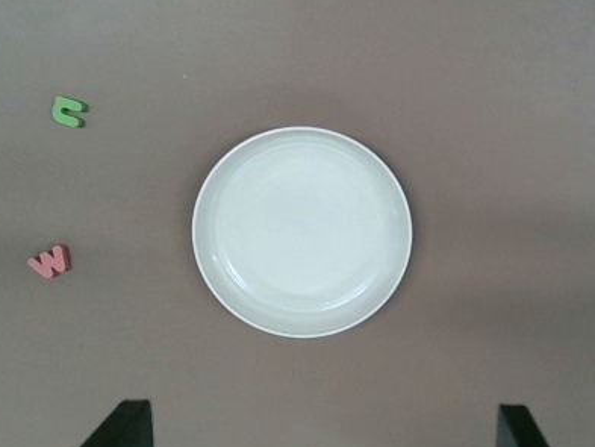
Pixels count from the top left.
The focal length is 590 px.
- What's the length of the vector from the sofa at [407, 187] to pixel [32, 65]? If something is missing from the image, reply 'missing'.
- missing
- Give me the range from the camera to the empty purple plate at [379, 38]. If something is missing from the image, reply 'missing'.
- missing
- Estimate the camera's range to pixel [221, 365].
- Roughly 0.601 meters
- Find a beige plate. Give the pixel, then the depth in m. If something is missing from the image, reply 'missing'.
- [303, 231], 0.552 meters
